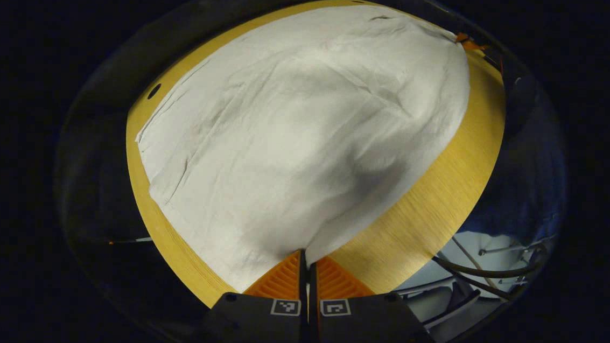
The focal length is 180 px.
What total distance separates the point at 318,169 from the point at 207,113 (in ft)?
0.45

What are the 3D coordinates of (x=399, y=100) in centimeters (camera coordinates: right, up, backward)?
(8.3, 7.4, -12.7)

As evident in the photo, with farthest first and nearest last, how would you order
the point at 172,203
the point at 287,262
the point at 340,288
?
the point at 172,203 > the point at 287,262 > the point at 340,288

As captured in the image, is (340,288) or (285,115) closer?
(340,288)

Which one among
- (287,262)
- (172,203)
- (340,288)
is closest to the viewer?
(340,288)

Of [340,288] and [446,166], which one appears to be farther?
[446,166]

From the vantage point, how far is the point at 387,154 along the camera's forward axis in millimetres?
128

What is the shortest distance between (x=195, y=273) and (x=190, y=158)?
0.574 feet

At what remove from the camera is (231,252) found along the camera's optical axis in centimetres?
14.8

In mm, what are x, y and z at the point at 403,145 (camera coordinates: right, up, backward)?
(82, 27, -127)

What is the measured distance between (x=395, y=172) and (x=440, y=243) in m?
0.10

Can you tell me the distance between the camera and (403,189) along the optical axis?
12.6 centimetres

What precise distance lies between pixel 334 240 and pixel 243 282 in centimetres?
11.9

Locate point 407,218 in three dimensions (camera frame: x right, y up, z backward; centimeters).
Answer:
(9.1, -4.6, -12.8)

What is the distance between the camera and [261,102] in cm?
14.9

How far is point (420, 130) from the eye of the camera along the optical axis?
124 mm

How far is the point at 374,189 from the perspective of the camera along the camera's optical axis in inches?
5.16

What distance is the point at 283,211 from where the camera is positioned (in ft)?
0.46

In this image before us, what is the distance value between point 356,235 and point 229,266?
0.14 m

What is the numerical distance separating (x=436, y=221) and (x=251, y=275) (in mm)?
194

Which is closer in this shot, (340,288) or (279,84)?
(340,288)

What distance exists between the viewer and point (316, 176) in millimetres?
136

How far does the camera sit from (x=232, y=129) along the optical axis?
15.3 cm
